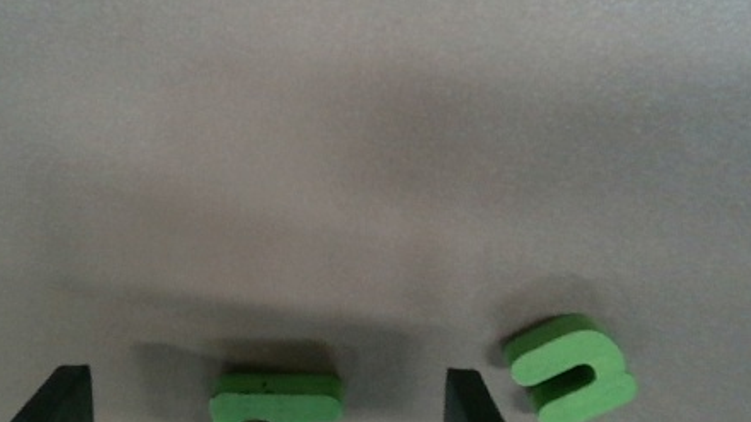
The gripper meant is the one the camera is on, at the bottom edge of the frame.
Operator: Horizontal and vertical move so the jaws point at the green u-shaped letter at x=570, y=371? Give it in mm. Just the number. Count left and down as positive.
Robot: (-73, -12)
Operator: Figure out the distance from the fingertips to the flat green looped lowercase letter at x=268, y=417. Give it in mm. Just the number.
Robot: 5
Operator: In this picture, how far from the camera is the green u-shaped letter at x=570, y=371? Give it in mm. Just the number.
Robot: 159
